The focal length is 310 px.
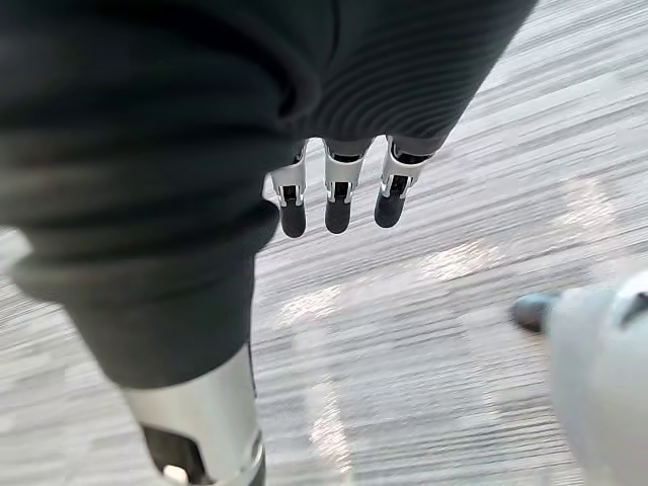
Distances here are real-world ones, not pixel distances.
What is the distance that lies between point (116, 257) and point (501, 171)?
2.146ft

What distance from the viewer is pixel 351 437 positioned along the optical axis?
1.744ft

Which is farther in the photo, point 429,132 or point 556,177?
point 556,177

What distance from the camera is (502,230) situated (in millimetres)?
540

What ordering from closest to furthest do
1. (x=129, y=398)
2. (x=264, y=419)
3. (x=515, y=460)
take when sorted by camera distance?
(x=129, y=398)
(x=515, y=460)
(x=264, y=419)

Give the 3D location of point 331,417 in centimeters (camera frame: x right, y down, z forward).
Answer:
(2.7, 29.0, 54.9)

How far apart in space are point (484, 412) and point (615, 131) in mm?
528

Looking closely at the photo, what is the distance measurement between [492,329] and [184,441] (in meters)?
0.555

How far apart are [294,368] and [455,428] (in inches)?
11.36

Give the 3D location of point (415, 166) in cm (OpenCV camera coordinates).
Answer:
(4.7, -4.3, 14.7)

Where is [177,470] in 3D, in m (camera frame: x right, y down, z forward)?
(-0.029, 0.045, 0.065)

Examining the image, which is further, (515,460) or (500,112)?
(500,112)

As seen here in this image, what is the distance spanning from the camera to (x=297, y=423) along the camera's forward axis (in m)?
0.563

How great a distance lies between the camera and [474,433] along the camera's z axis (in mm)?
482

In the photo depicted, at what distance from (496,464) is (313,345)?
0.337 meters

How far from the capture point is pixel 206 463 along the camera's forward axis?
6.4 cm

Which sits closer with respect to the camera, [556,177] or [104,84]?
[104,84]

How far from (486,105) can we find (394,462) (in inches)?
26.51

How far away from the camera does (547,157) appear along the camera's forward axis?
21.46 inches

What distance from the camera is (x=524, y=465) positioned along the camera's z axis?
1.461 ft

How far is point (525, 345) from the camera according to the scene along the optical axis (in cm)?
48.7

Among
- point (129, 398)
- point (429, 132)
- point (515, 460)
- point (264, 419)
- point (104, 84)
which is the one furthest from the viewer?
point (264, 419)

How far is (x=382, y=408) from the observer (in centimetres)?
52.9
